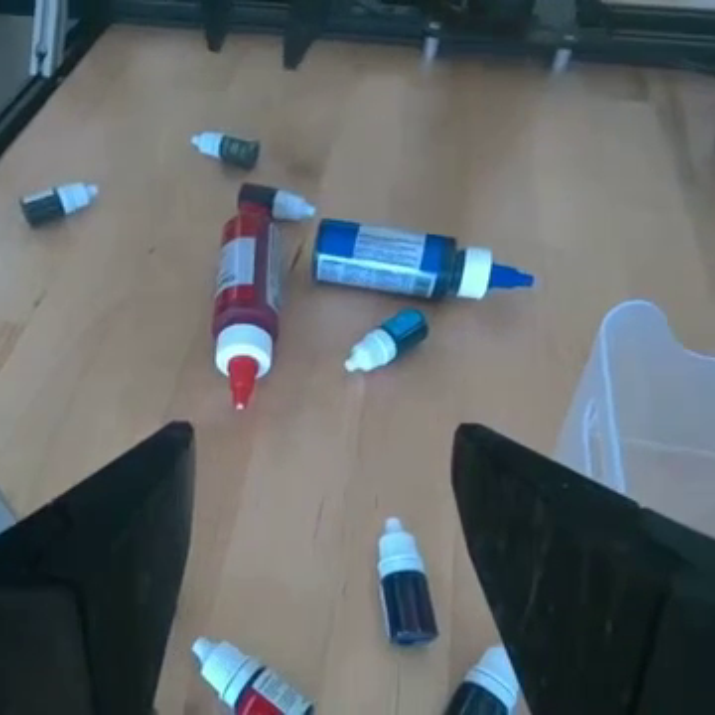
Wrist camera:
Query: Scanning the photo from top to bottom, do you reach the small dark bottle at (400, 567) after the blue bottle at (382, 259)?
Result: Yes
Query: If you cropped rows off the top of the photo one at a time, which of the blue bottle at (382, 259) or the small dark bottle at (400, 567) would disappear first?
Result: The blue bottle
